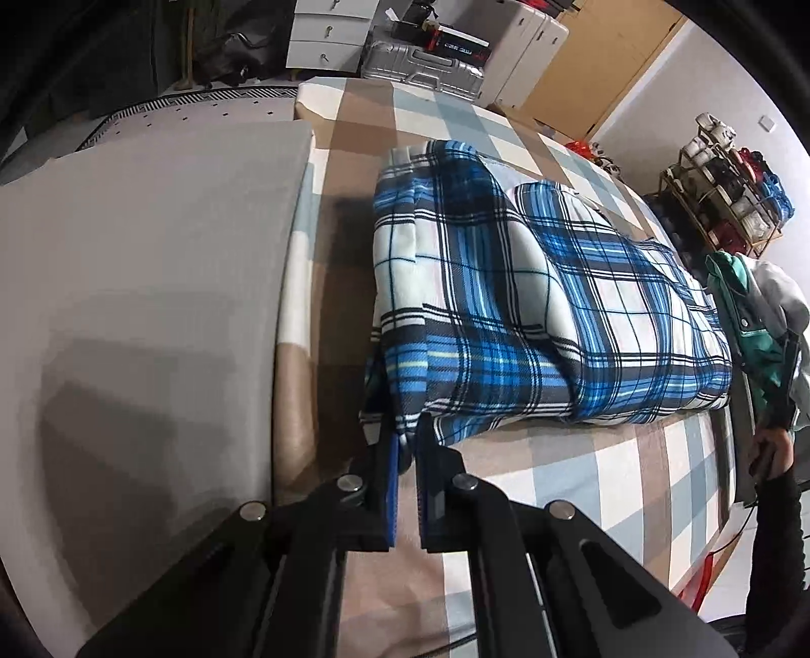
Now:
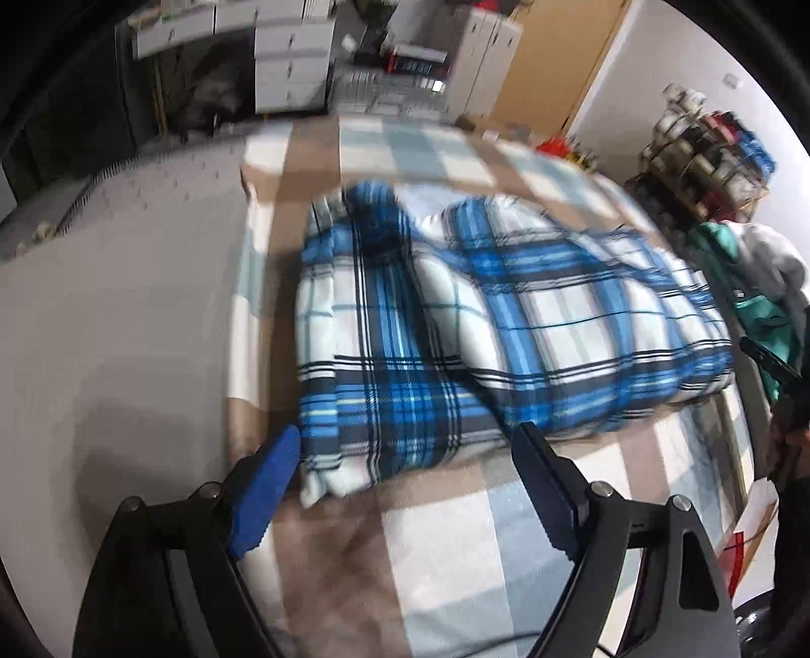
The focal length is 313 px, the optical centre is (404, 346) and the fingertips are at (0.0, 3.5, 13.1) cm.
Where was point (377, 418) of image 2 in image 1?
[468, 375]
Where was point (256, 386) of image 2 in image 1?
[309, 336]
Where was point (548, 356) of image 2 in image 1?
[610, 338]
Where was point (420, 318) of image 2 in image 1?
[501, 282]
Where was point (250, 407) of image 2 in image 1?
[304, 356]
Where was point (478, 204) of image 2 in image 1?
[548, 186]
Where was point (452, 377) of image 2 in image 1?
[533, 345]
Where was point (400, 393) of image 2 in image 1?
[489, 352]
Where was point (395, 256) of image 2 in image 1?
[482, 217]
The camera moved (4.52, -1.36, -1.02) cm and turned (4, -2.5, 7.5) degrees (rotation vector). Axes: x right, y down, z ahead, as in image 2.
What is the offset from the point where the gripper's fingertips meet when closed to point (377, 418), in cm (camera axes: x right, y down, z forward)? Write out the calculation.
In image 1: (468, 375)
Lens distortion: small
Without the rotation = (468, 375) rotated by (-4, 2.5, -7.5) degrees = (488, 388)
Parallax in x = 488 − 377 = 111 px
Pixels from centre = 488 − 404 = 84 px
Depth = (focal length × move right − pixels from centre × move ahead) / parallax = (313 × 4.52 − 84 × (-1.02)) / 111 = (1414.76 − (-85.68)) / 111 = 1500.44 / 111 = 13.5 cm
Right of the camera = (x − centre x) × depth / focal length = (377 − 404) × 13.5 / 313 = -1.2 cm
Down from the camera = (y − centre y) × depth / focal length = (418 − 346) × 13.5 / 313 = 3.1 cm
Offset = (right, down, depth) − fingertips = (-1.2, 3.1, 13.5) − (0.0, 3.5, 13.1) = (-1.2, -0.4, 0.4) cm
Is that point where the fingertips would close? maybe
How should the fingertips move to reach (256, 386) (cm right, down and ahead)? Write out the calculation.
In image 1: (309, 336)
Lens distortion: too large to triangulate
Depth ≈ 16.7 cm
Right of the camera ≈ -8.6 cm
Down from the camera ≈ 2.4 cm
Offset = (right, down, depth) − fingertips = (-8.6, 2.4, 16.7) − (0.0, 3.5, 13.1) = (-8.6, -1.1, 3.6) cm
Is that point where the fingertips would close? no
